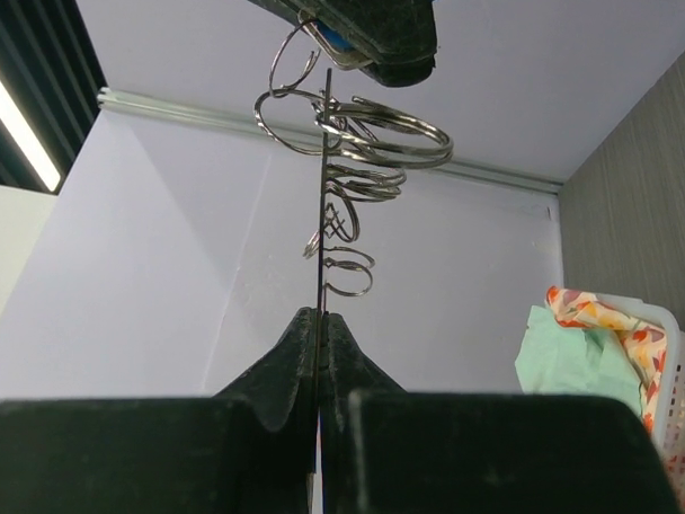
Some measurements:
How far does the surface at (454, 340) lie from the point of view of this shot?
A: 157.9 inches B: 72.1 inches C: 33.0 inches D: 345.5 inches
Answer:
C
How big is the depth gap between the surface at (68, 149) and the surface at (49, 259)?
A: 64.7 inches B: 6.6 inches C: 30.2 inches D: 14.1 inches
Answer:
A
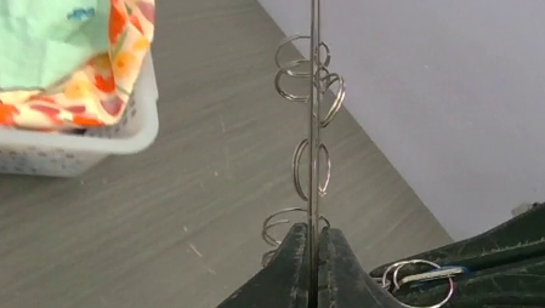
How far does the surface at (118, 141) lie from the point of view of this shot?
A: 25.7 inches B: 11.4 inches C: 17.1 inches
Answer:
C
